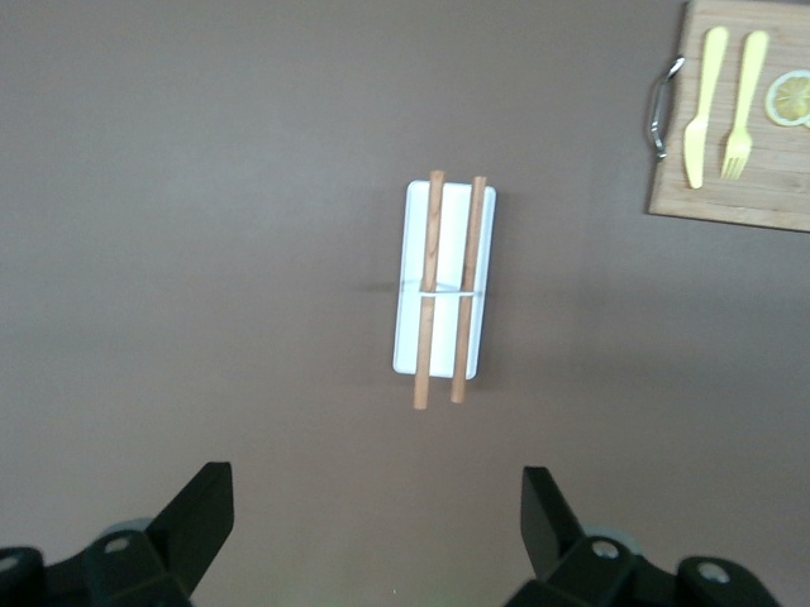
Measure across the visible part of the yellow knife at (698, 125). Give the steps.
True size ≈ 17.1 cm
Opposite edges: (688, 183), (717, 27)
Size in the image = √((717 - 688)² + (183 - 27)²) = 159 px
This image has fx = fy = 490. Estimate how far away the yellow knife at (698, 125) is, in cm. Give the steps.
Depth = focal length · true size / size in the image = 490 · 17.1 / 159 = 52.7 cm
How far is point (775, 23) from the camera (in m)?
0.544
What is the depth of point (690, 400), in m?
0.622
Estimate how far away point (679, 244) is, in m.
0.595
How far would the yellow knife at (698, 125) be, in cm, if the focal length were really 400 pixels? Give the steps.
Depth = focal length · true size / size in the image = 400 · 17.1 / 159 = 43.0 cm
